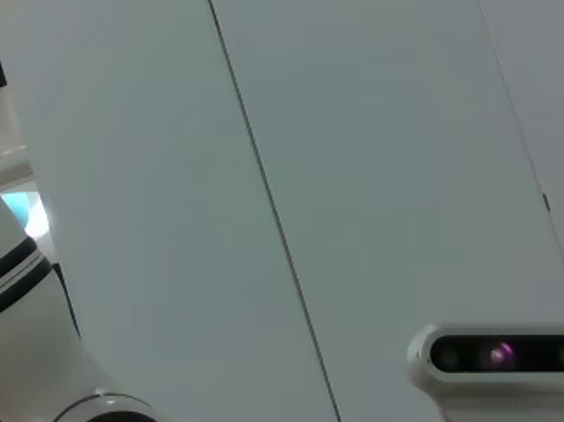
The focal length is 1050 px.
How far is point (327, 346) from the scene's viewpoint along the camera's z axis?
4.837 feet

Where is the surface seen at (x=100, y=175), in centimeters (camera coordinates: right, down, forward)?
(-27.4, -5.4, 158.7)

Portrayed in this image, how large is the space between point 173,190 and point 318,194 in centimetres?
22.0

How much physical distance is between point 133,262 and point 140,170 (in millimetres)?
138

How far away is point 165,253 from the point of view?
61.06 inches

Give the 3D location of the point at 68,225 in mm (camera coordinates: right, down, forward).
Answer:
(-323, 23, 1597)

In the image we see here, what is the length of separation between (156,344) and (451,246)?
17.87 inches

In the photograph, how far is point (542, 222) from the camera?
1.40 m

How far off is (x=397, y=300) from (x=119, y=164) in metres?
0.46

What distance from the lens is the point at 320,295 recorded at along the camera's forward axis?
4.860 feet

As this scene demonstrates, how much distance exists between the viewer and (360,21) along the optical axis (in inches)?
58.53

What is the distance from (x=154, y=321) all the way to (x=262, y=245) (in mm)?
201

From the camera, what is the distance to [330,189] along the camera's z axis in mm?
1486

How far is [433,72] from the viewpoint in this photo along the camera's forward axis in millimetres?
1453

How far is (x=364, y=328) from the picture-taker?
1.46m

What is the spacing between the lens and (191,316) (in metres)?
1.53

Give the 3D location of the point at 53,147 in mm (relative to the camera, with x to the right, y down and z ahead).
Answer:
(-350, -98, 1611)

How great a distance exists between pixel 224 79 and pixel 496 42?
0.39 metres
